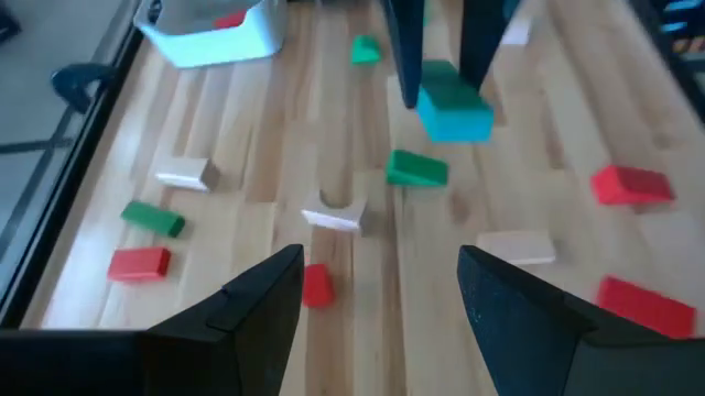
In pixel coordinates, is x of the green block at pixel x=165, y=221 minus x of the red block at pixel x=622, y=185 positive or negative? negative
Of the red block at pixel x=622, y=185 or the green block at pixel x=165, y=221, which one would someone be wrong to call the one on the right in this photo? the green block
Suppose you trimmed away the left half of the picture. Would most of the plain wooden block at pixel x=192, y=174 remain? no
